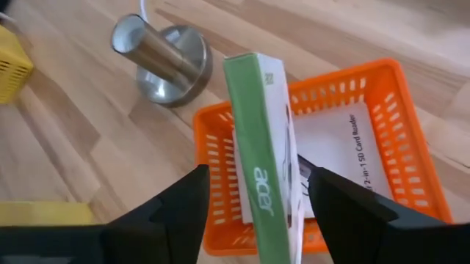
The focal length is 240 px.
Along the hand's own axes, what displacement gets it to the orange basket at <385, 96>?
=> 0.089 metres to the right, 0.022 metres up, 0.066 metres forward
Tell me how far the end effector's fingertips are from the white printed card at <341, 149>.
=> about 0.106 metres
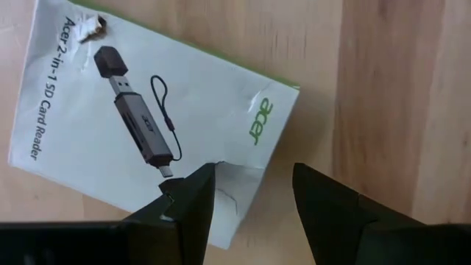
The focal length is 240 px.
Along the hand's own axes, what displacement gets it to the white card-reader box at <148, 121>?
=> 0.050 metres to the left, 0.025 metres up, 0.005 metres forward
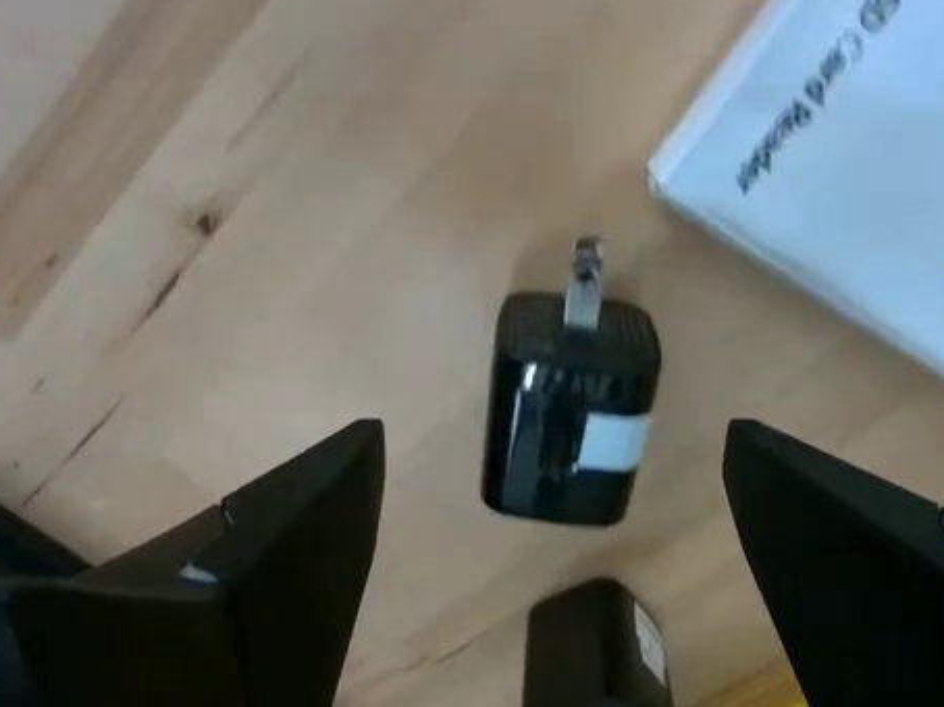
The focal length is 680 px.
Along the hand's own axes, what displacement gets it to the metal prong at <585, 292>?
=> 0.005 metres to the right, 0.020 metres up, 0.029 metres forward
